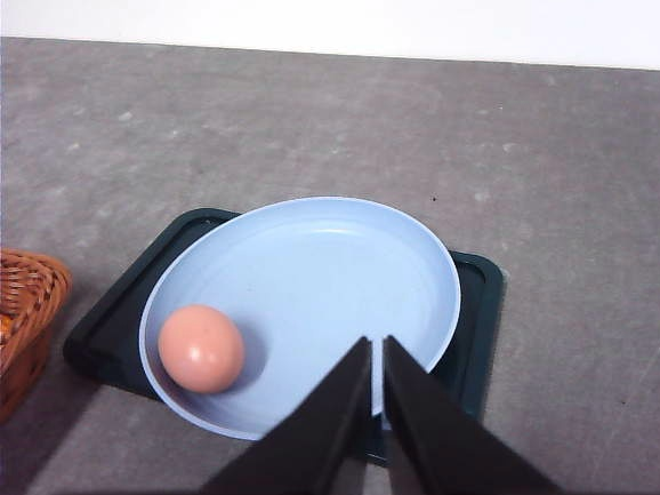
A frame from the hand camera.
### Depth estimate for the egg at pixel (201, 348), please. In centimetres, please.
It's roughly 28.9cm from the lens.

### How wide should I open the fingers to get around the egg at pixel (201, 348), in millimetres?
Just about 49mm.

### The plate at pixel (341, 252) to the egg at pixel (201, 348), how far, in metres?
0.129m or so.

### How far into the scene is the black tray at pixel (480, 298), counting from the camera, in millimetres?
Roughly 353mm from the viewpoint.

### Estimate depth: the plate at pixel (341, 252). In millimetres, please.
It's 384mm away.

